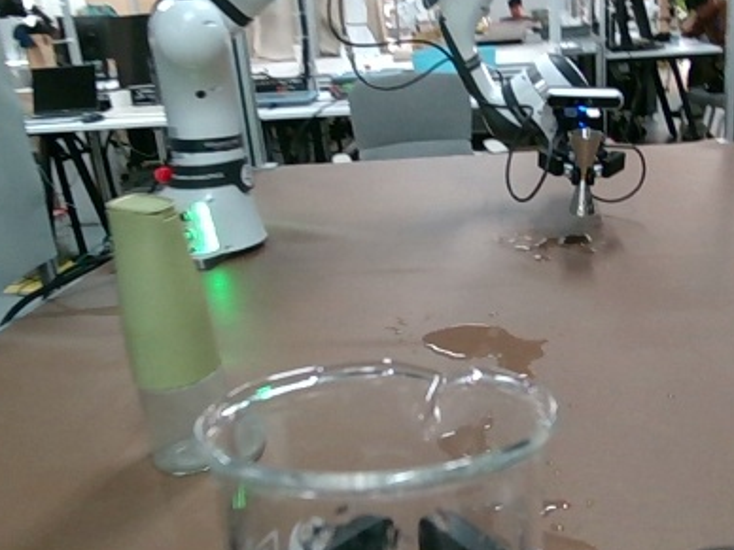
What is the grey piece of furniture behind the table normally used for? Sitting on
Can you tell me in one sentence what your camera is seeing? A brown table with splashes of liquid on it, a clear glass container up close, a bottle with a green upper part on the left, and two robot arms, one of them holding a metallic hourglass-shaped object, in a busy workspace.
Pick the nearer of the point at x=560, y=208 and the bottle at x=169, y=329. bottle at x=169, y=329
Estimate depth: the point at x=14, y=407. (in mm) 815
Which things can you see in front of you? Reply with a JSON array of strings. ["clear glass container", "bottle with a green upper part", "robot arms", "metallic hourglass-shaped object", "spilled liquid", "brown table", "grey chair", "laptop"]
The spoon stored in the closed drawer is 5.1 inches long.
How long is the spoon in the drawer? The spoon in the drawer is 5.1 inches long.
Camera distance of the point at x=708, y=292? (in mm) 869
